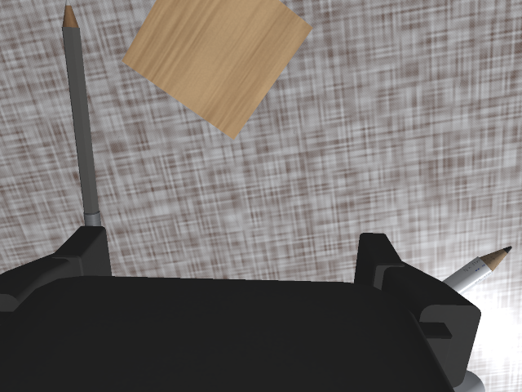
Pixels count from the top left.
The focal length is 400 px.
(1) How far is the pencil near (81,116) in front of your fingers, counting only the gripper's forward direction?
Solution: 97mm
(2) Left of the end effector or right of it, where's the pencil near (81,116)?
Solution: left
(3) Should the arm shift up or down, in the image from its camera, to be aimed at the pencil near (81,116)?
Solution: up
